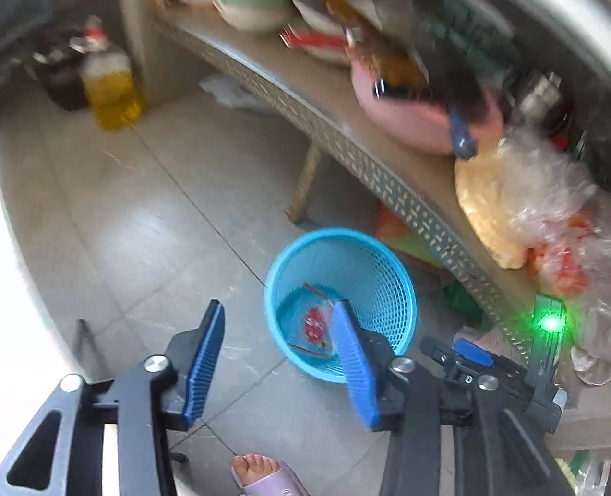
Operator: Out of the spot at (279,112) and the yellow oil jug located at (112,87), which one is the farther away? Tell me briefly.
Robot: Farther: the yellow oil jug located at (112,87)
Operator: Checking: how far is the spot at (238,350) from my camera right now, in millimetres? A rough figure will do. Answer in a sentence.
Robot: The spot at (238,350) sits about 578 mm away.
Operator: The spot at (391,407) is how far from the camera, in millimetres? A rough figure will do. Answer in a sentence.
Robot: The spot at (391,407) sits about 66 mm away.
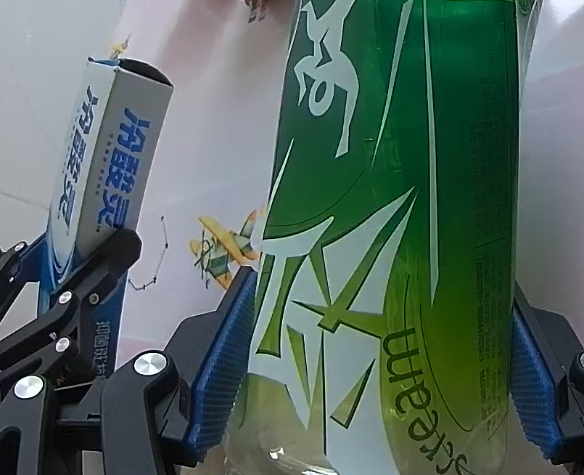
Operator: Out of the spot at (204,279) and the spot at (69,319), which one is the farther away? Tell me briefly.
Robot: Farther: the spot at (204,279)
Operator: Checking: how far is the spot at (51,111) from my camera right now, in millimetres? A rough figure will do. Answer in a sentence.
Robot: The spot at (51,111) sits about 529 mm away.
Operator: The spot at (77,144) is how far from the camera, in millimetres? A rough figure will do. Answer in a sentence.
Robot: The spot at (77,144) sits about 160 mm away.
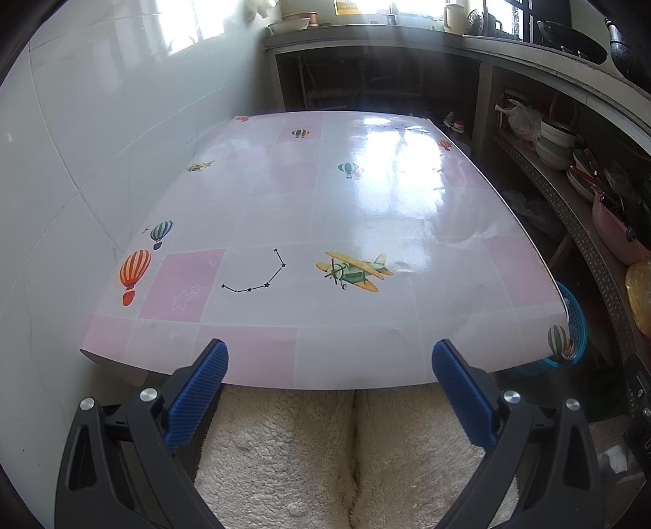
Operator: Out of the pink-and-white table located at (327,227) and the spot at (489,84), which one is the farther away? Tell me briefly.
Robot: Farther: the spot at (489,84)
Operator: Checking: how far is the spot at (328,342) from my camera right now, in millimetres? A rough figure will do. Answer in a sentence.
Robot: The spot at (328,342) sits about 190 mm away.
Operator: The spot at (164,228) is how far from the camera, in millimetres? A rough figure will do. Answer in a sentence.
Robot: The spot at (164,228) sits about 324 mm away.
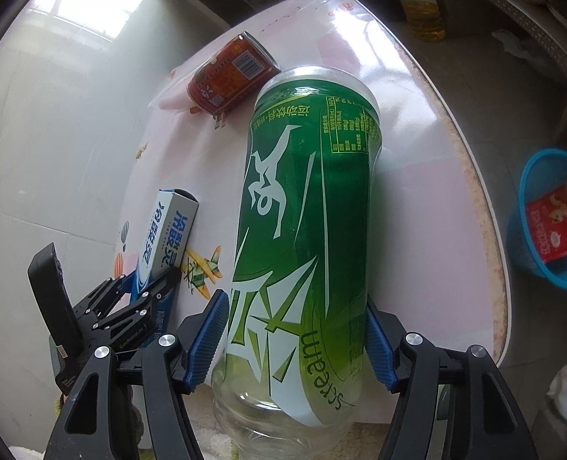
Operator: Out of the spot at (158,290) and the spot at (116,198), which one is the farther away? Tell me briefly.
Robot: Farther: the spot at (116,198)
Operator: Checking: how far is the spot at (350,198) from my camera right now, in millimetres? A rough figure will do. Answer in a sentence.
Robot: The spot at (350,198) sits about 93 mm away.
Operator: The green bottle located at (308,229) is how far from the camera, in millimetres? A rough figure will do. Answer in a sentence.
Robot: The green bottle located at (308,229) sits about 88 mm away.
